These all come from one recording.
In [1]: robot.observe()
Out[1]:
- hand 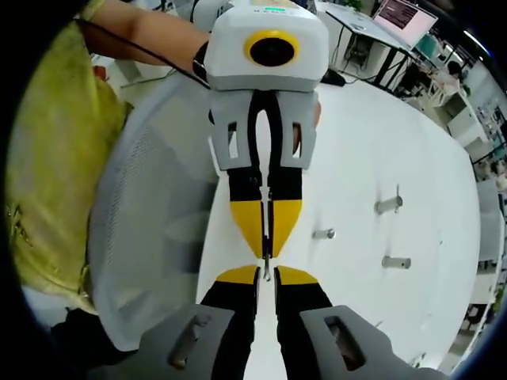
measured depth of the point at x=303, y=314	2.1 inches
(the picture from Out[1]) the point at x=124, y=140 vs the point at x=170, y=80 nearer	the point at x=124, y=140
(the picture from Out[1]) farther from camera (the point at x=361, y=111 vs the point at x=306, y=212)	the point at x=361, y=111
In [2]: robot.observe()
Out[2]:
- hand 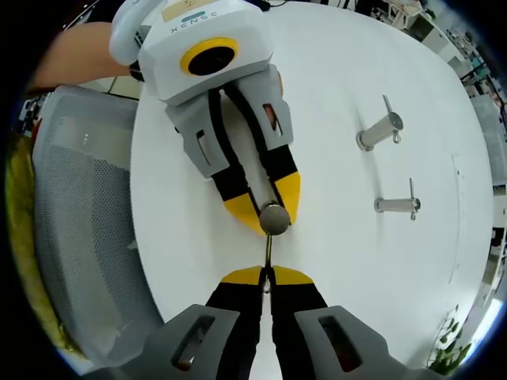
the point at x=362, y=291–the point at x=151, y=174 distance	12.0 inches
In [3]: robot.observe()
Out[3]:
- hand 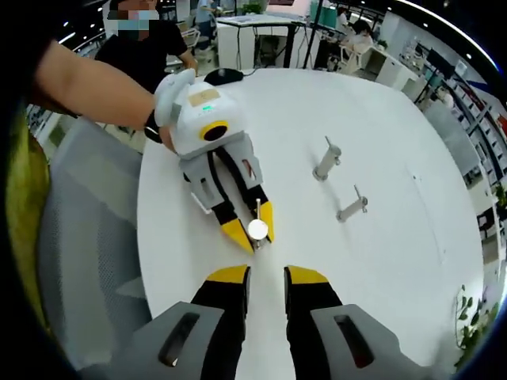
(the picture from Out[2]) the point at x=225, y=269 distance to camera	6.6 inches
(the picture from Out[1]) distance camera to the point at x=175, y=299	8.3 inches
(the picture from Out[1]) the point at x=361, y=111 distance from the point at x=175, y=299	22.5 inches
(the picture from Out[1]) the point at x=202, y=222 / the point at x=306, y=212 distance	7.3 inches
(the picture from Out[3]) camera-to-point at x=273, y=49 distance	63.5 inches
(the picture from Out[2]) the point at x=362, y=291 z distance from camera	6.3 inches
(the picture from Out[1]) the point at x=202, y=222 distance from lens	11.6 inches
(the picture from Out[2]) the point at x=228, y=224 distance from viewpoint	6.7 inches
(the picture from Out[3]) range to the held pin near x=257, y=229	6.1 inches
